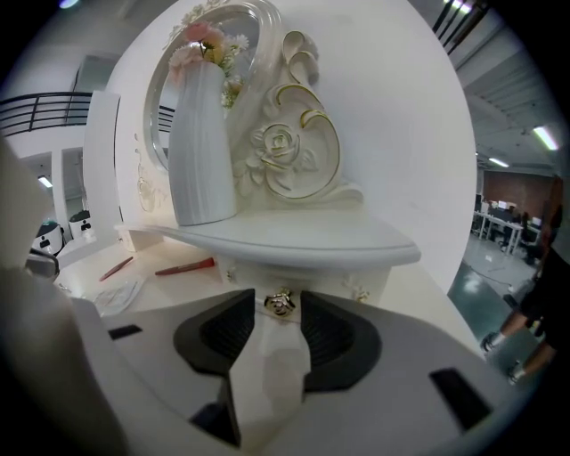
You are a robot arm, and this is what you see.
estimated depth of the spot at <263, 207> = 225 mm
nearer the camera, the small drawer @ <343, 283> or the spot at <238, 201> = the small drawer @ <343, 283>
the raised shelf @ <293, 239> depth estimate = 93 mm
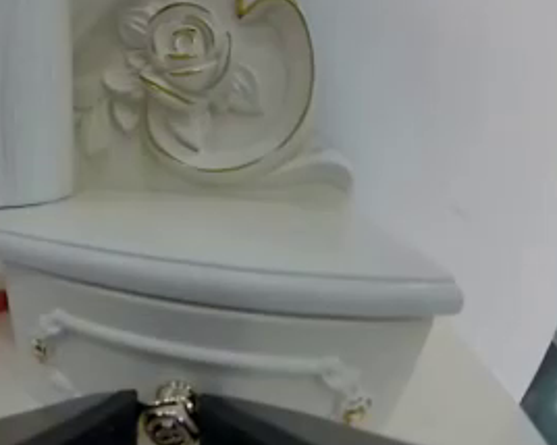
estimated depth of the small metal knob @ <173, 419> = 91 mm
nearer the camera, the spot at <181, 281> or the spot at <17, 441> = the spot at <17, 441>
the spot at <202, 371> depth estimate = 102 mm
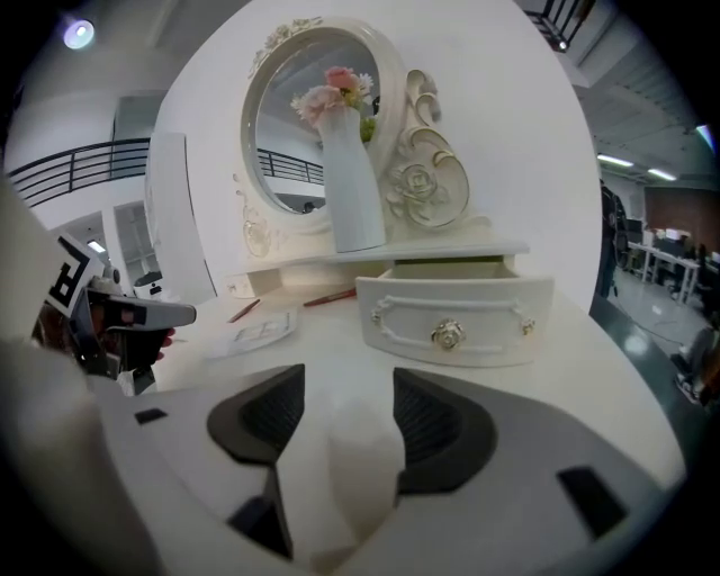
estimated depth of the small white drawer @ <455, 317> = 115 mm
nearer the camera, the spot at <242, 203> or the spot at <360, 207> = the spot at <360, 207>
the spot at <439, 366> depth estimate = 136 mm
